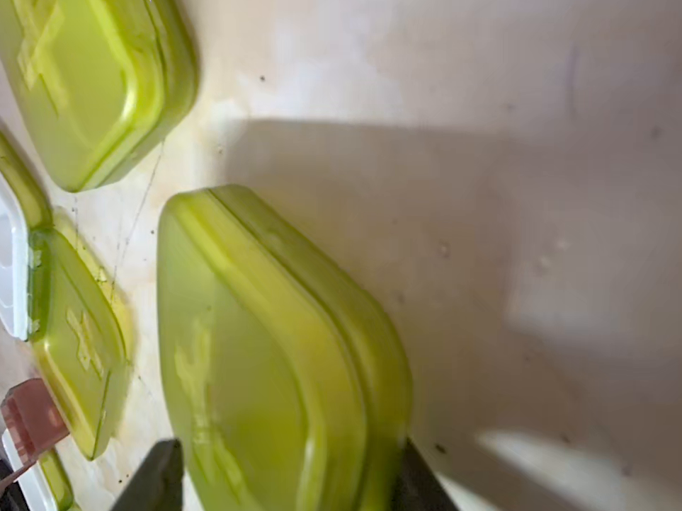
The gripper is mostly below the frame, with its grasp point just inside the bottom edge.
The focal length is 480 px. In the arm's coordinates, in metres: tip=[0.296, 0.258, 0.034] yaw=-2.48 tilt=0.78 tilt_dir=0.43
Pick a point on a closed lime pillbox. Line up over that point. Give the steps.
Closed lime pillbox: pixel (266, 364)
Where the gripper would land: (277, 480)
Error right in the picture ≈ 0.002 m
Error up in the picture ≈ 0.029 m
Picture right, in the arm's axes = (cos(yaw), sin(yaw)) = (cos(-2.48), sin(-2.48)) = (-0.789, -0.614)
Picture up, in the arm's axes = (-sin(yaw), cos(yaw)) = (0.614, -0.789)
Move = error right × picture right + error up × picture up = 0.002 × (-0.789, -0.614) + 0.029 × (0.614, -0.789) = (0.016, -0.024) m
Target = tip + move = (0.296, 0.258) + (0.016, -0.024) = (0.312, 0.234) m
Length of the move = √(0.016² + (-0.024)²) = 0.029 m
Lined up before the move (within 0.02 m)? 0.029 ≥ 0.02, so no
